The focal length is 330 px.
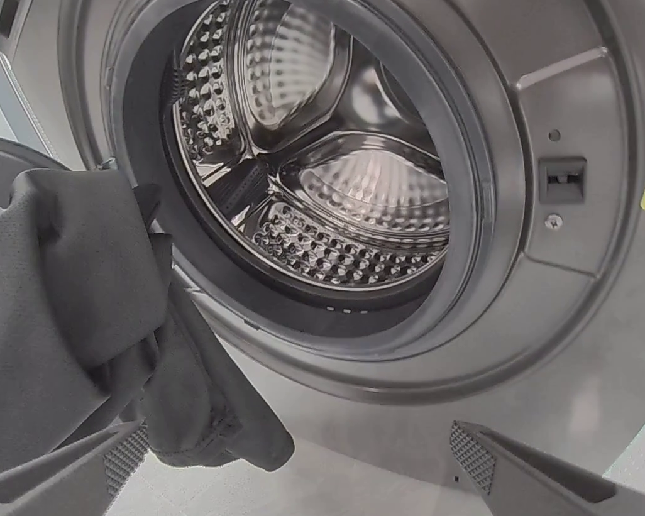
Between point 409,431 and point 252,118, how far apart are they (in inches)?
20.53

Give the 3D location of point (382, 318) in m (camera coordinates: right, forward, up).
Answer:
(0.053, 0.284, -0.053)

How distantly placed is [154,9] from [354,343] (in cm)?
29.0

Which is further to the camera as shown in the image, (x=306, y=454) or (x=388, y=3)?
(x=306, y=454)

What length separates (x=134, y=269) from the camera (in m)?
0.13

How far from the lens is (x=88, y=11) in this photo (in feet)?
0.57

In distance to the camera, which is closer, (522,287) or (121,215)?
(121,215)

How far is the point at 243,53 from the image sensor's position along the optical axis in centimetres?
45.6

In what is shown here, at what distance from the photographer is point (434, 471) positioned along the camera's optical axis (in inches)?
14.91

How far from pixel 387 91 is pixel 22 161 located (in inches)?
16.97

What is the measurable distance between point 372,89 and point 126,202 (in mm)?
368

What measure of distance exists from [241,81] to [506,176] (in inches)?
18.99

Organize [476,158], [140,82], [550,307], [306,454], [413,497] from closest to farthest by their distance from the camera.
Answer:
[476,158], [550,307], [140,82], [413,497], [306,454]

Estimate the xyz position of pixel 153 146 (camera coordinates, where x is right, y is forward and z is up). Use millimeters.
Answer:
(-166, 290, 112)

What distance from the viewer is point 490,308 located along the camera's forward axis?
0.19m

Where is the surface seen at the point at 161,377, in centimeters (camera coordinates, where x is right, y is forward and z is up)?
(-9.4, 17.2, -7.1)

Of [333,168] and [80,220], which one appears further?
[333,168]

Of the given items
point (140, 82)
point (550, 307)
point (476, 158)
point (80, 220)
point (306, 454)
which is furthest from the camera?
point (306, 454)

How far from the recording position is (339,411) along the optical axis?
1.244 feet

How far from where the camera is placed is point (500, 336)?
19.9 centimetres

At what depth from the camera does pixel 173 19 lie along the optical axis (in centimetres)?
16.8

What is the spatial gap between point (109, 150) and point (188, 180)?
0.10 meters

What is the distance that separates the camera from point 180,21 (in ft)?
0.58
